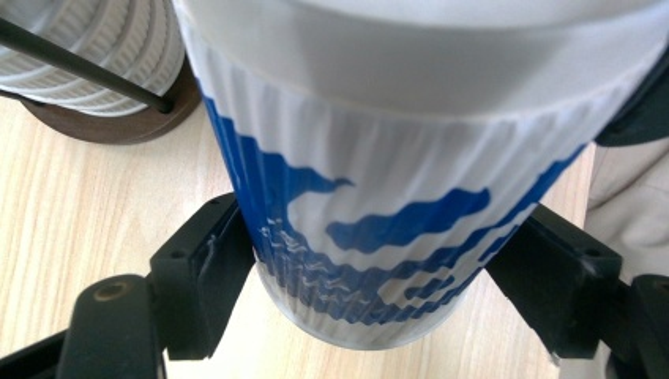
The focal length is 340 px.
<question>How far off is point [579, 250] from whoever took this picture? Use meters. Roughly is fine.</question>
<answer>0.07 meters from the camera.</answer>
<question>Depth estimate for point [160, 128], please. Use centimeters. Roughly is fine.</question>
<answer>18 centimeters.</answer>
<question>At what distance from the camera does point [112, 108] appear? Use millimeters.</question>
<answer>Its depth is about 165 millimeters.</answer>
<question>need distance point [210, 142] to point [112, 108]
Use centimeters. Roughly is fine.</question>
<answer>Roughly 5 centimeters.</answer>
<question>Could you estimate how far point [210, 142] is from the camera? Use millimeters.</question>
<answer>Point [210, 142] sits about 191 millimeters away.</answer>
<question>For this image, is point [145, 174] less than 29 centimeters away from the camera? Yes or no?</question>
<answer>Yes.</answer>
